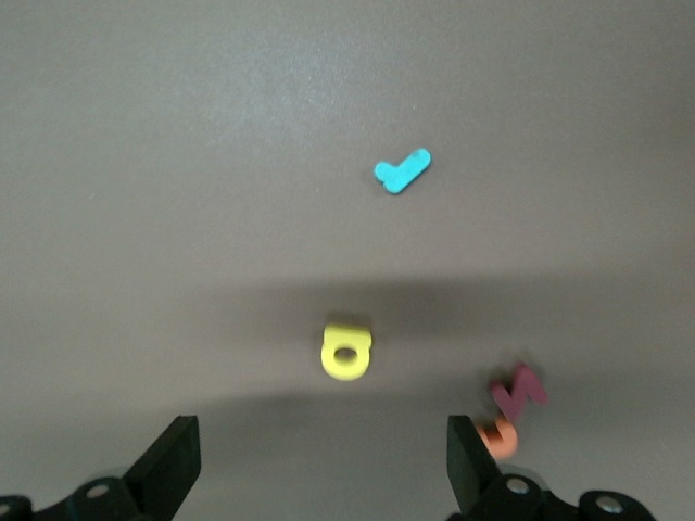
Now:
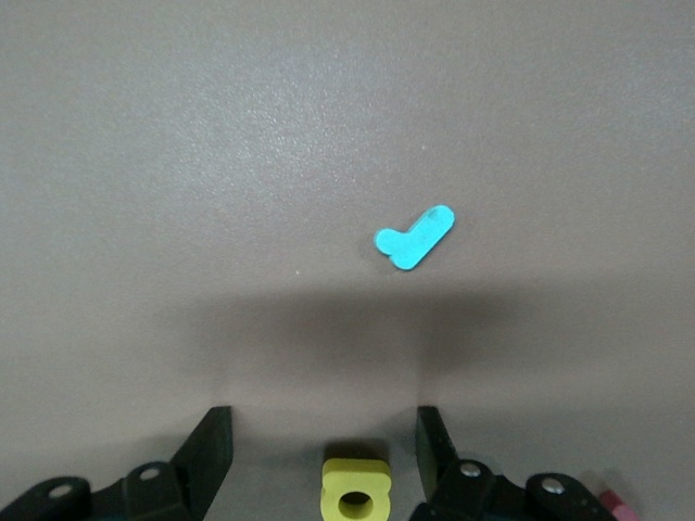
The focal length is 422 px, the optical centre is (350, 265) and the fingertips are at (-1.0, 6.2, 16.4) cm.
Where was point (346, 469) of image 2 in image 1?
[340, 329]
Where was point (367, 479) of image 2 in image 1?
[355, 338]
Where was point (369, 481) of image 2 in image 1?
[356, 340]
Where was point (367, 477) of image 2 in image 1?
[355, 336]
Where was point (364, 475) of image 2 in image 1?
[352, 335]
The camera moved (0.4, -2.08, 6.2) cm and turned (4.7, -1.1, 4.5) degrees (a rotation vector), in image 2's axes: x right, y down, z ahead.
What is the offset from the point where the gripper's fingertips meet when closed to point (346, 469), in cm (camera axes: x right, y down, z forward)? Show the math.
Same point in image 1: (340, 329)
Lens distortion: small
Corrected for the turn = (340, 329) rotated by (-4.7, 1.1, -4.5) degrees = (355, 365)
Disparity in y = 365 - 469 = -104 px
Pixels from centre = 365 - 265 = 100 px
Depth = (focal length * move down - pixels from centre * move ahead) / disparity = (422 * (-2.08) - 100 * 6.2) / (-104) = (-877.76 - 620) / (-104) = -1497.76 / (-104) = 14.4 cm
Right of the camera = (x - centre x) * depth / focal length = (346 - 350) * 14.4 / 422 = -0.1 cm
Down from the camera = (y - centre y) * depth / focal length = (469 - 265) * 14.4 / 422 = 7.0 cm
From the fingertips = (right, down, depth) - fingertips = (-0.1, 7.0, 14.4) - (-1.0, 6.2, 16.4) = (0.9, 0.8, -2.0) cm
Would the fingertips close on that exact spot? yes
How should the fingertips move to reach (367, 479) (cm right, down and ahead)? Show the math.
Same point in image 1: (355, 338)
Lens distortion: small
Corrected for the turn = (355, 338) rotated by (-4.7, 1.1, -4.5) degrees = (370, 373)
Disparity in y = 373 - 479 = -106 px
Pixels from centre = 373 - 265 = 108 px
Depth = (focal length * move down - pixels from centre * move ahead) / disparity = (422 * (-2.08) - 108 * 6.2) / (-106) = (-877.76 - 669.6) / (-106) = -1547.36 / (-106) = 14.6 cm
Right of the camera = (x - centre x) * depth / focal length = (367 - 350) * 14.6 / 422 = 0.6 cm
Down from the camera = (y - centre y) * depth / focal length = (479 - 265) * 14.6 / 422 = 7.4 cm
From the fingertips = (right, down, depth) - fingertips = (0.6, 7.4, 14.6) - (-1.0, 6.2, 16.4) = (1.6, 1.2, -1.8) cm
Would the fingertips close on that exact spot? maybe
